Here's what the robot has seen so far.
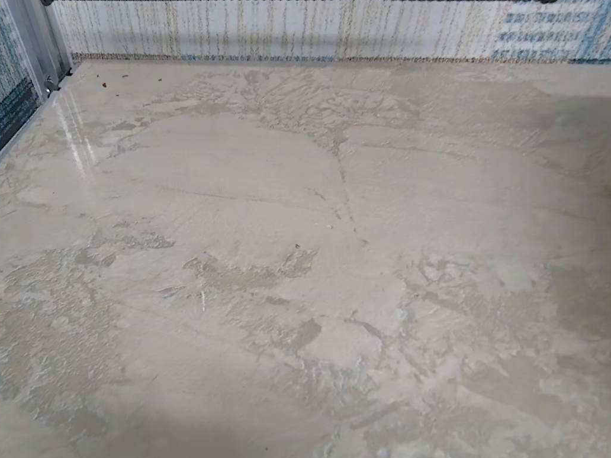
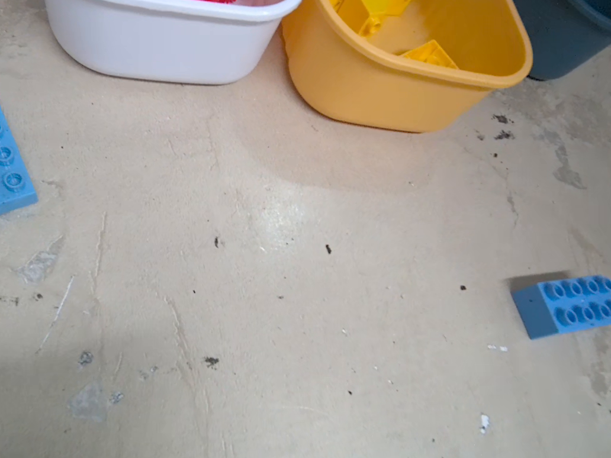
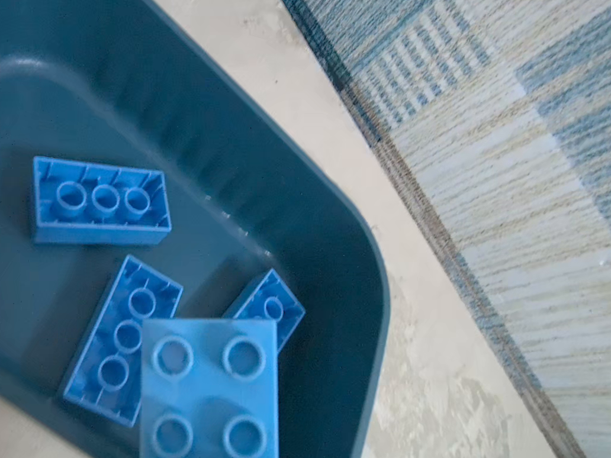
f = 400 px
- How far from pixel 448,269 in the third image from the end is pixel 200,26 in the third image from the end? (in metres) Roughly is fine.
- 0.32 metres
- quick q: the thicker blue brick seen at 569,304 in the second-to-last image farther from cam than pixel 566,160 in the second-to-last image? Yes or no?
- No
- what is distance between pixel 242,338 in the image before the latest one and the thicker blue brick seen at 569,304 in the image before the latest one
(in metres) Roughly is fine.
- 0.22 metres
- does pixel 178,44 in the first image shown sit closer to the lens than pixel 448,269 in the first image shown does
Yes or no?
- No
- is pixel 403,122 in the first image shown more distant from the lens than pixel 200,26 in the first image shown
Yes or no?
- No
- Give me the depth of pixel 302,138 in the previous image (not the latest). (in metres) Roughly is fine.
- 0.29 metres
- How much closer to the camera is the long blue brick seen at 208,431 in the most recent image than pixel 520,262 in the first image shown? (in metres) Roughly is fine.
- 0.16 metres
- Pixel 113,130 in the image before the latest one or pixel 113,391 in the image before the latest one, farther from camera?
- Pixel 113,130 in the image before the latest one
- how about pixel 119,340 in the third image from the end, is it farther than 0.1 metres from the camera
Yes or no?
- Yes
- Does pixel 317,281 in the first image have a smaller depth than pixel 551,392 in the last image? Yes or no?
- Yes
